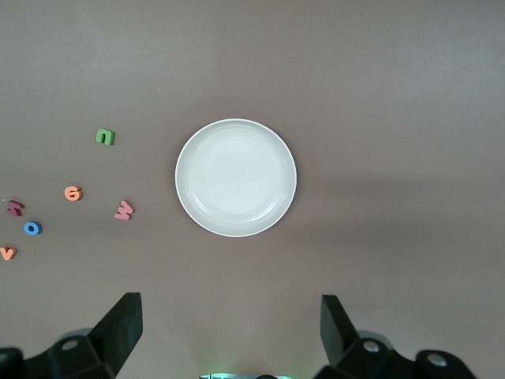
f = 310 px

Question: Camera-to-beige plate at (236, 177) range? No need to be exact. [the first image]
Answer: 52 cm.

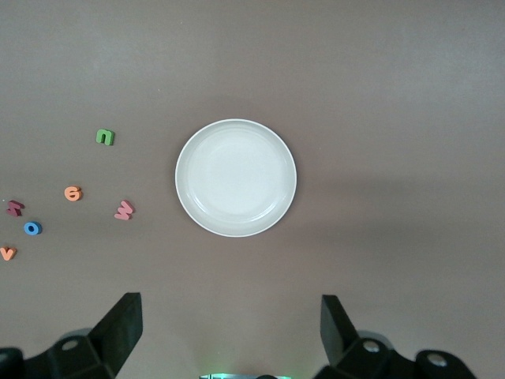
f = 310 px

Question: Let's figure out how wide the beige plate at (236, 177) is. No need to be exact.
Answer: 20 cm.

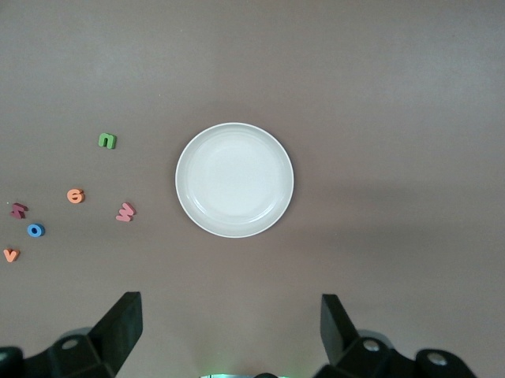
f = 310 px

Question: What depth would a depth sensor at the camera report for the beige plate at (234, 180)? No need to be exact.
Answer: 53 cm.

